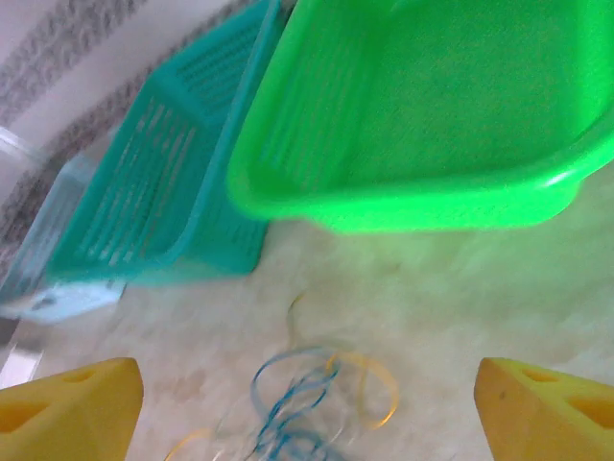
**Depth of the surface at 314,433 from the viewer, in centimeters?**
~26.0 cm

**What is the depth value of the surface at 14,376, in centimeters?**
~52.3 cm

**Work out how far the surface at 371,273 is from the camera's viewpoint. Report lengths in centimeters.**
~29.7 cm

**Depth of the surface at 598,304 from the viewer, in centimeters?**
~20.4 cm

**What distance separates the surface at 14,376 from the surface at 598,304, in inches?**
~26.4 in

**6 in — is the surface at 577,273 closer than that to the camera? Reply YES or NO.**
NO

